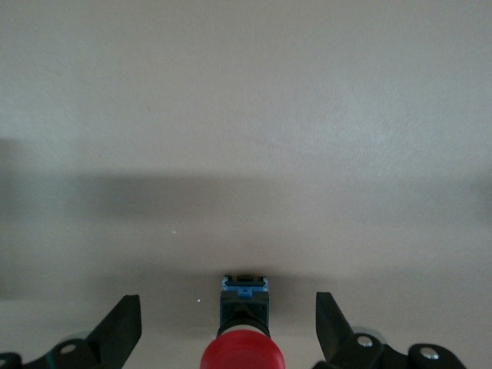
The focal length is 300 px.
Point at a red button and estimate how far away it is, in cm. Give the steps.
Location: (236, 349)
Edge pixels: (206, 349), (279, 349)
Size in the image = 279 - 206 = 73 px
Physical size: about 3.4 cm
Distance from the camera = focal length * physical size / size in the image = 300 * 3.4 / 73 = 14.0 cm
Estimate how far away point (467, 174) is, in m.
0.205
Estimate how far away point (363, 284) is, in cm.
21.0
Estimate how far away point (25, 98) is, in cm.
19.6
